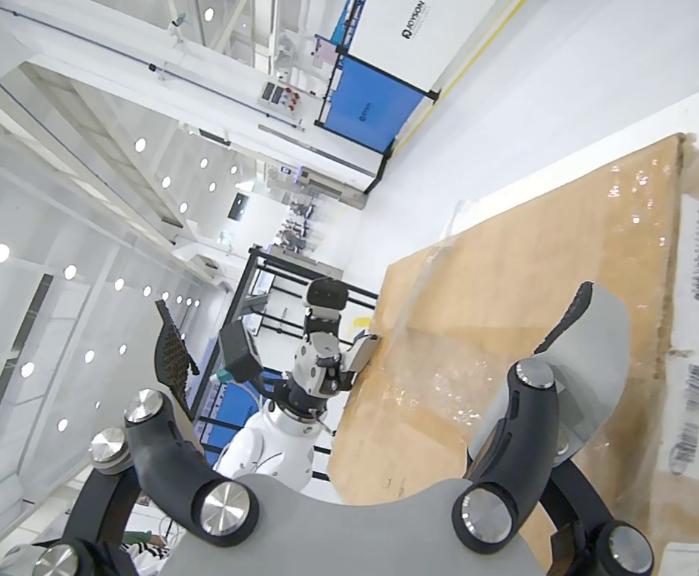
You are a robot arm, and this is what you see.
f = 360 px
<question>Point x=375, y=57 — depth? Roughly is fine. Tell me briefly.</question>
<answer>Approximately 3.4 metres.</answer>
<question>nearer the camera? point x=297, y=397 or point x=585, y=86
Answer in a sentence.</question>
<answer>That would be point x=297, y=397.</answer>
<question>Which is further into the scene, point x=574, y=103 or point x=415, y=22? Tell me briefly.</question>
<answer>Point x=415, y=22.</answer>
